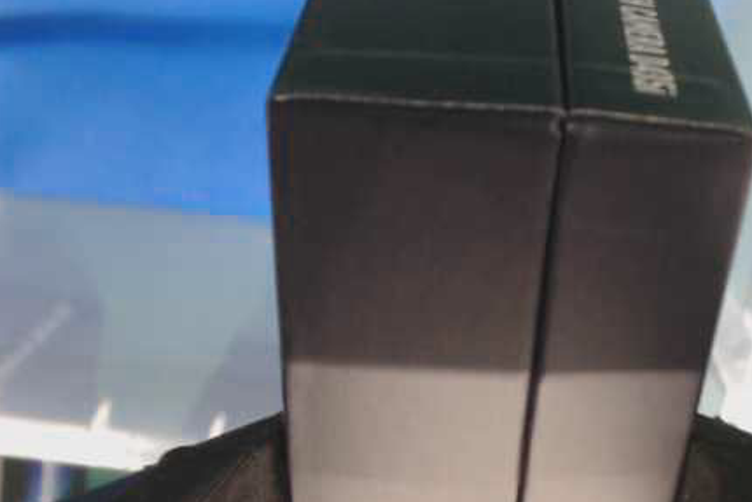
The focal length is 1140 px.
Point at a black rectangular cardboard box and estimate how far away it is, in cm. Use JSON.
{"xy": [515, 142], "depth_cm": 10.8}
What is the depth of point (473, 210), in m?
0.112
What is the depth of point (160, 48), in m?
0.363
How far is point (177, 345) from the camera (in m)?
0.330
